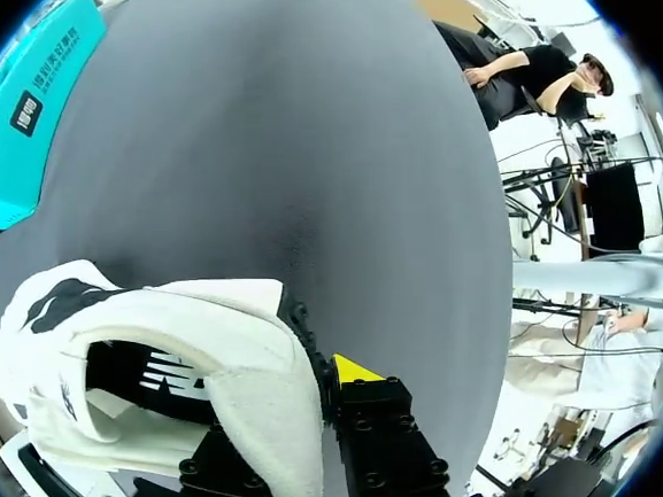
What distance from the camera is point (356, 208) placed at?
0.235 m

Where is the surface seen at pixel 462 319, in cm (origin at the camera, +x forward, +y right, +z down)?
(26.5, 16.6, 8.6)

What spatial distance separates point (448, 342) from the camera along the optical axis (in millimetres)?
258

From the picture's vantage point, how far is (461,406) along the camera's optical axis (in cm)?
26.4

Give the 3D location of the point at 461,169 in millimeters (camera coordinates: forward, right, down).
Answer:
(280, 174, -107)

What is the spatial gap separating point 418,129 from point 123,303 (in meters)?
0.324

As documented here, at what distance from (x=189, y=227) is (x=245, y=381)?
7.12 inches

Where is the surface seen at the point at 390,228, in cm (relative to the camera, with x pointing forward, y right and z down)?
(24.3, 6.0, -2.0)

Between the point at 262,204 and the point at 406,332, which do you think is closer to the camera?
the point at 262,204

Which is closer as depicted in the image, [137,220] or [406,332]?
[137,220]

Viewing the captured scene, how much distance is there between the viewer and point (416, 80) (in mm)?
276

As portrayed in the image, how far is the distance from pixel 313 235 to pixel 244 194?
0.075 metres

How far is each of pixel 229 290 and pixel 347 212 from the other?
153 millimetres

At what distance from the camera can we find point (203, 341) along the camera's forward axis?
6.1 centimetres

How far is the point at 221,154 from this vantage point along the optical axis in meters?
0.205

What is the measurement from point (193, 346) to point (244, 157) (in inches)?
7.73

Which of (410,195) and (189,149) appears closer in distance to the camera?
(189,149)

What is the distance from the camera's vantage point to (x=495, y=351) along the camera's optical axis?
0.284 metres

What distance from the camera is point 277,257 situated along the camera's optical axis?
21.3cm

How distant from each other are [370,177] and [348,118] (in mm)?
73

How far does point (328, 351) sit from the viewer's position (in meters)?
0.219
